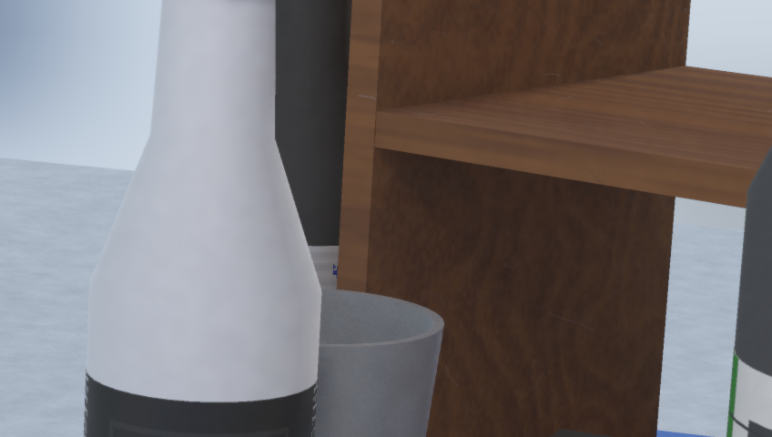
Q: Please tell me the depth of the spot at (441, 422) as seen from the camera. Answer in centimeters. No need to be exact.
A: 88 centimetres
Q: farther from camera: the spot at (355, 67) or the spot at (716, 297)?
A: the spot at (716, 297)
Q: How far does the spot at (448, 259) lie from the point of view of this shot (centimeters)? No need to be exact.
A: 86 centimetres
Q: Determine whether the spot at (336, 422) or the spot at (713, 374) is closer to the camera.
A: the spot at (336, 422)
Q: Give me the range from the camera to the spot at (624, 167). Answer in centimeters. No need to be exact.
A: 76 centimetres
